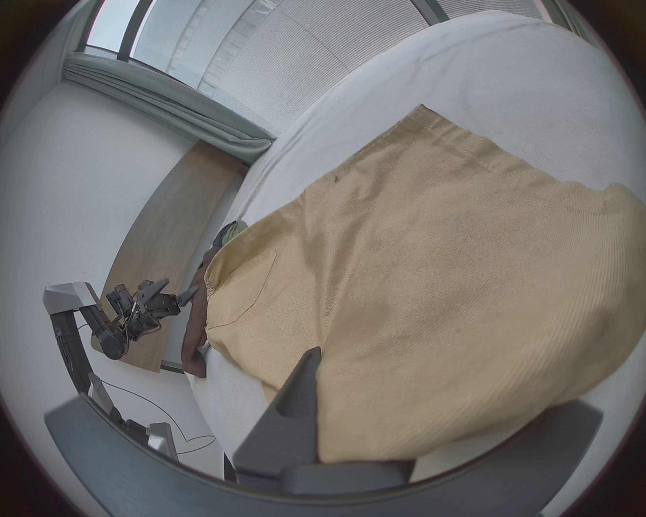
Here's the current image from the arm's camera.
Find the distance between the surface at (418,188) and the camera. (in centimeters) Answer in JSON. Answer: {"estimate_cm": 10.9}
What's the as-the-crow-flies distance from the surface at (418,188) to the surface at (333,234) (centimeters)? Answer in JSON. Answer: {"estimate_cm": 7.1}
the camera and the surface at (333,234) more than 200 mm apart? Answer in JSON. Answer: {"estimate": false}
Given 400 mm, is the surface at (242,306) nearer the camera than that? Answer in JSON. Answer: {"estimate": true}
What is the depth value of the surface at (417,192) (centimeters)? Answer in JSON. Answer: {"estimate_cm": 10.9}
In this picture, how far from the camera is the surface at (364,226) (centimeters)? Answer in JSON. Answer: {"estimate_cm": 12.3}
